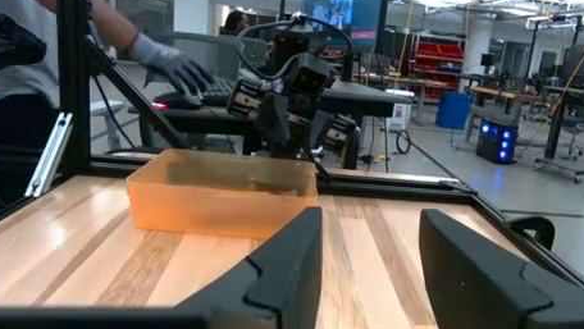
Operator: Camera-to-point at x=561, y=245 range in centimetres? No need to be exact. Digits only.
Robot: 265
Operator: Camera-to-point at x=199, y=223 range in centimetres? No need to be exact. Digits only.
Robot: 57
Operator: Camera-to-point at x=222, y=245 range in centimetres? No need to be exact. Digits only.
Robot: 56
Operator: Camera-to-point at x=473, y=197 range in centimetres? No need to be exact. Digits only.
Robot: 78
Operator: Camera-to-point at x=167, y=22 range in centimetres? No need to be exact. Digits only.
Robot: 496
